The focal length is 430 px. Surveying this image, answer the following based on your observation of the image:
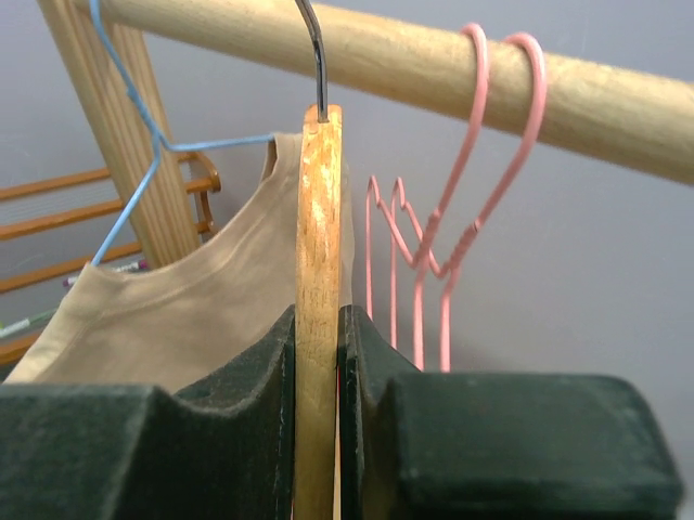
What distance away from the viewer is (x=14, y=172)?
0.626 meters

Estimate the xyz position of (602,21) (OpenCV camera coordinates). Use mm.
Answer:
(213, -204, 353)

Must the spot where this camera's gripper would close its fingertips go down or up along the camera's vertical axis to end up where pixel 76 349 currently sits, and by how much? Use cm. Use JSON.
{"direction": "down", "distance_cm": 3.9}

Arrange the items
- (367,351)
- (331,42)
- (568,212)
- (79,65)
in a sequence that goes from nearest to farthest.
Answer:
1. (367,351)
2. (331,42)
3. (79,65)
4. (568,212)

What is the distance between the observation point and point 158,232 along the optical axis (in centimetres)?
32.8

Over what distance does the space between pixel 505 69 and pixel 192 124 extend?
623 mm

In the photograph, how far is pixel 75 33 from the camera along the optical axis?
227 millimetres

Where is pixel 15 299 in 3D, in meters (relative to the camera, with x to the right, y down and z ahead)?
(-0.458, 0.049, 0.582)

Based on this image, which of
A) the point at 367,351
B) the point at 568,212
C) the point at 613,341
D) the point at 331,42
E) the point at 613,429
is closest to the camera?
the point at 613,429

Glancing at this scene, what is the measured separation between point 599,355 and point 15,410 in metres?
0.589

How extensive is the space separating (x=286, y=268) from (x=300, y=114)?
0.805 feet

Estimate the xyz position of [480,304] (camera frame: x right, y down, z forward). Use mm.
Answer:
(176, 54, 564)

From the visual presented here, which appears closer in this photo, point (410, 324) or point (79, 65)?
point (79, 65)

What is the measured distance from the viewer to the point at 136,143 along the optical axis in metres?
0.281

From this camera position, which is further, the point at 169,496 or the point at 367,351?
the point at 367,351

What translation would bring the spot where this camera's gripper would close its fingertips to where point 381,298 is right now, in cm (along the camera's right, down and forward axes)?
(5.9, 3.6, 50.4)

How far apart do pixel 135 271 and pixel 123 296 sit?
0.385 meters

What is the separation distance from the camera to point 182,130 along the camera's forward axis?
68.2cm

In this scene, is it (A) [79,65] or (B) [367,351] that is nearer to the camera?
(B) [367,351]

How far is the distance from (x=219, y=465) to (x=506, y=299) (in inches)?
21.22

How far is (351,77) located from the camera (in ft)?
0.522

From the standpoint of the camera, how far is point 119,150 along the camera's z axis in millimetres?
273

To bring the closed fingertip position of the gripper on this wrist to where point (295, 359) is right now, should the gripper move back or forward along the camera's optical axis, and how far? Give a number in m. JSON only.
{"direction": "back", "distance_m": 0.044}

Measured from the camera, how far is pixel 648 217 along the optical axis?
41.1 cm

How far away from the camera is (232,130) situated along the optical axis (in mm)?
626

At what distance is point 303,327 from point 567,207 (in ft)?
1.394

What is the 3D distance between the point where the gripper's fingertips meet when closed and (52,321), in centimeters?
20.5
